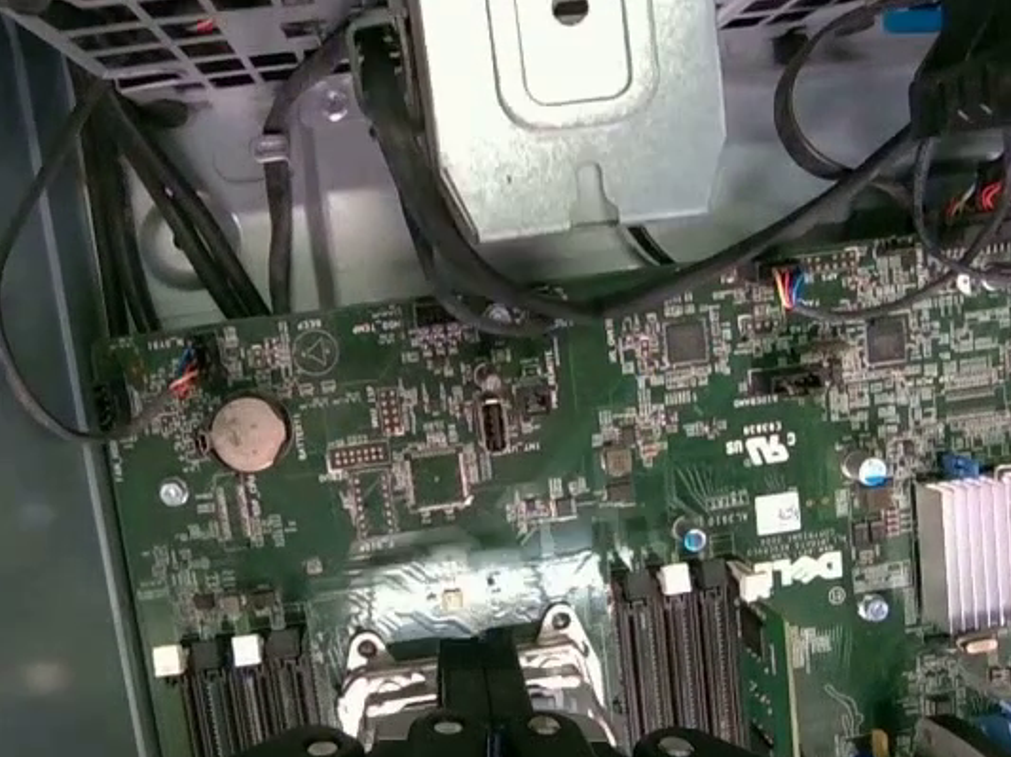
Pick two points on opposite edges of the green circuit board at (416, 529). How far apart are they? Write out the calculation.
True size ≈ 22.7 cm
Edges: (122, 529), (913, 529)
Apparent size = 913 - 122 = 791 px
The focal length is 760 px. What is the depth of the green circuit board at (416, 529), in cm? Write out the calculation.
Depth = focal length × true size / apparent size = 760 × 22.7 / 791 = 21.8 cm
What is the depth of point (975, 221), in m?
0.205
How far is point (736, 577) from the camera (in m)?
0.205
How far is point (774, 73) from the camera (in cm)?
21.9
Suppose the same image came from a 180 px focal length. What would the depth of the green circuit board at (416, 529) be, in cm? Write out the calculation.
Depth = focal length × true size / apparent size = 180 × 22.7 / 791 = 5.2 cm
